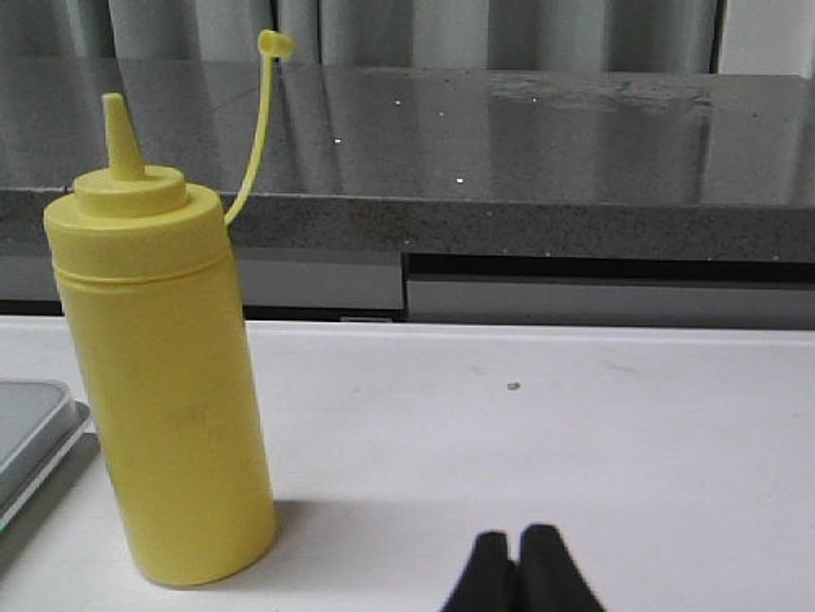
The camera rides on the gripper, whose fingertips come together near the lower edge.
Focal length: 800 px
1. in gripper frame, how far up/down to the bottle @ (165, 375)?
Down 0.036 meters
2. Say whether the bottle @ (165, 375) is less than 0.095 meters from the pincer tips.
No
